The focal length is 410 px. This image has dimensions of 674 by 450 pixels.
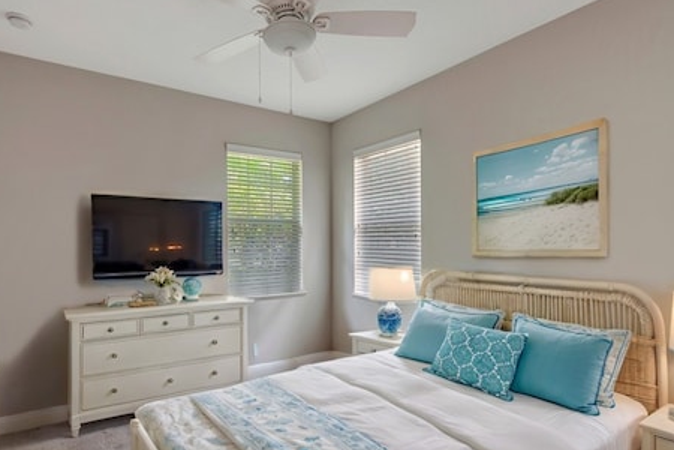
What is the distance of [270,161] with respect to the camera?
4417mm

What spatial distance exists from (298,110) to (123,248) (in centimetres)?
229

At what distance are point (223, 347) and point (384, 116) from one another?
8.88 feet

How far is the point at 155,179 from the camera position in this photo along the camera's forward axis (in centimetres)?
360

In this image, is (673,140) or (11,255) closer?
(673,140)

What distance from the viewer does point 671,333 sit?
2.20 m

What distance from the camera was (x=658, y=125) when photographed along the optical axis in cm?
249

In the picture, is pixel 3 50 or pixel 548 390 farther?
pixel 3 50

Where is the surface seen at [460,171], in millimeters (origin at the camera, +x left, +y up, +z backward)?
(-984, 431, -3499)

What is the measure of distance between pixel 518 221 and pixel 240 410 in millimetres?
2273

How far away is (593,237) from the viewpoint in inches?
107

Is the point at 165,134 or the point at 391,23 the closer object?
the point at 391,23

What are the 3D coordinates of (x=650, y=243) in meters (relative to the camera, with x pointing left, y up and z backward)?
(-1.73, -0.11, -2.51)

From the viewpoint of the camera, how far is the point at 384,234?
4243mm

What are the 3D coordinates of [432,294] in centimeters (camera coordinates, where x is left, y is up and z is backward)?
(-78, -59, -359)

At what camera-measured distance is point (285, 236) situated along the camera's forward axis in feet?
14.8

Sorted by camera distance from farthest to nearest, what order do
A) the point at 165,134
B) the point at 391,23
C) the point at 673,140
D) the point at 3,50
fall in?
the point at 165,134, the point at 3,50, the point at 673,140, the point at 391,23

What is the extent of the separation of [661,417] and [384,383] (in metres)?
1.36

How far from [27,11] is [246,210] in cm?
239

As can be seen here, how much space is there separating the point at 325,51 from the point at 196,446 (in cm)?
270

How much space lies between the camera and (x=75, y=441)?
2752 mm

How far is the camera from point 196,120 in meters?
3.88

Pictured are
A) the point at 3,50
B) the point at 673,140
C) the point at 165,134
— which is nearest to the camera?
the point at 673,140
